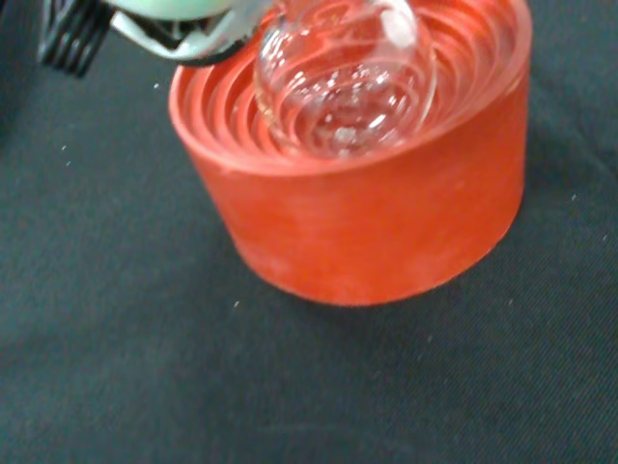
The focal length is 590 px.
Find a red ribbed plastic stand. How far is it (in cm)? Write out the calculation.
Pixel: (380, 227)
Edge pixels: (211, 194), (526, 124)
Size in pixels = √((526 - 211)² + (194 - 124)²) = 323 px
Physical size ≈ 8.3 cm
Distance from the camera = focal length · physical size / size in pixels = 590 · 8.3 / 323 = 15.2 cm
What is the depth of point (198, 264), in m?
0.186
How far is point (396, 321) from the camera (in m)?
0.155
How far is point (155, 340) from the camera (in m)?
0.169
